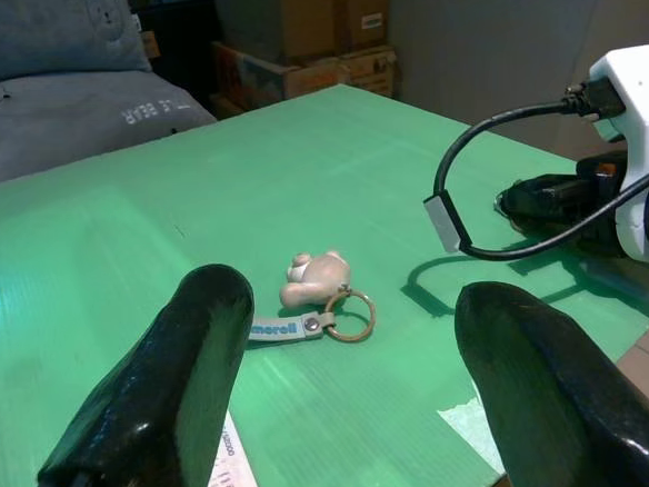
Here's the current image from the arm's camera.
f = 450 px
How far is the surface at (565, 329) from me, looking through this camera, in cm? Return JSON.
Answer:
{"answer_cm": 7.3}
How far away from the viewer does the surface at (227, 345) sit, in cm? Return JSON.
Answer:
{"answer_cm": 8.6}
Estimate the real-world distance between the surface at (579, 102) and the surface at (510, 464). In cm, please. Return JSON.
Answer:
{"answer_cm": 20.3}
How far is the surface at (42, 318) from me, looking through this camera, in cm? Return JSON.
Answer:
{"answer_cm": 26.5}
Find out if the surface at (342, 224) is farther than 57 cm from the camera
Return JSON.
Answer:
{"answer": false}
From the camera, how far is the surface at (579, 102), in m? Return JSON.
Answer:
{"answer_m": 0.226}
